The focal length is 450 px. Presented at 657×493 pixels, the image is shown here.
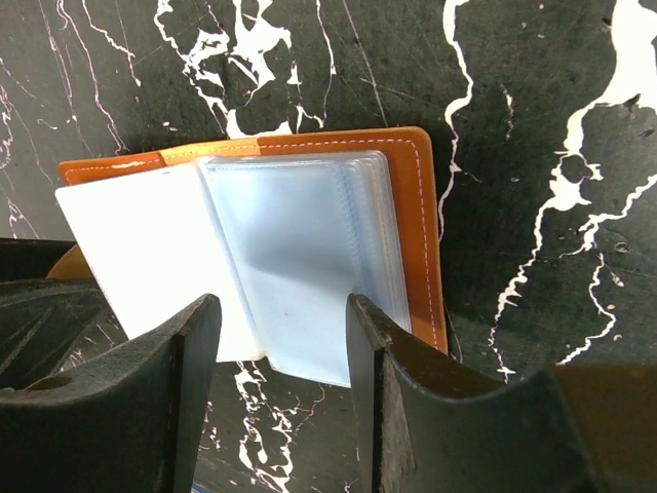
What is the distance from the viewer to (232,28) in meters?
0.135

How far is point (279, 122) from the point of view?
145 mm

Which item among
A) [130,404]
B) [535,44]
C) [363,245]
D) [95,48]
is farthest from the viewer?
[95,48]

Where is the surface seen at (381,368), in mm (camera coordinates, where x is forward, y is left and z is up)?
(88, -10, -24)

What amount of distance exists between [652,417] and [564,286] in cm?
10.9

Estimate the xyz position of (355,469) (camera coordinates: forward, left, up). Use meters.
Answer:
(0.234, -0.014, -0.118)

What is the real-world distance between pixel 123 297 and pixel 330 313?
95 millimetres

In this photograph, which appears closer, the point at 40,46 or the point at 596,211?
the point at 596,211

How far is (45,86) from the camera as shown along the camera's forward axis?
18.5 cm

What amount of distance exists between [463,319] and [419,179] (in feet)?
0.179

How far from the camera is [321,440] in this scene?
23.4 centimetres

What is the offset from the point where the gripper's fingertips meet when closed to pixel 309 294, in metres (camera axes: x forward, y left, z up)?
(0.011, -0.009, 0.002)

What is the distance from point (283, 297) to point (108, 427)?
0.353 feet

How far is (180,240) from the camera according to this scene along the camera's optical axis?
0.558ft

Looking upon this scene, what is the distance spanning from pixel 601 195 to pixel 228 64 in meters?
0.114

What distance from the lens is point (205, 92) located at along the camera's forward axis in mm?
151

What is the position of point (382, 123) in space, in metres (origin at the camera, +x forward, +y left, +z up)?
(0.130, -0.015, 0.035)

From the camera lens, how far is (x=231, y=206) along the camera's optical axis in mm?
155

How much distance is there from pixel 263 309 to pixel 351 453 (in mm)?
104

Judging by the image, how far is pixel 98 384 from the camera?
7.0 cm

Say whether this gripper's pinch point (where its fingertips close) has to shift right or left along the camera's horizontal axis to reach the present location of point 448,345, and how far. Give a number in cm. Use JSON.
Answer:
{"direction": "right", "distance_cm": 5.9}

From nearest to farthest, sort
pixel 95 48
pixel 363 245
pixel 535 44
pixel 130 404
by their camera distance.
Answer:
pixel 130 404
pixel 535 44
pixel 363 245
pixel 95 48

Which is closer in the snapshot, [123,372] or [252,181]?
[123,372]

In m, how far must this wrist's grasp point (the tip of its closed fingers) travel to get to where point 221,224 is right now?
0.039

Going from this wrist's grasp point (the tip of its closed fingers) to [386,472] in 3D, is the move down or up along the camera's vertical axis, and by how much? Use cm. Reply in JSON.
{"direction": "down", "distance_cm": 2.2}

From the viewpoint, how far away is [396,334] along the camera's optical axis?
0.104 meters

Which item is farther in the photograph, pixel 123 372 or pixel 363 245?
pixel 363 245
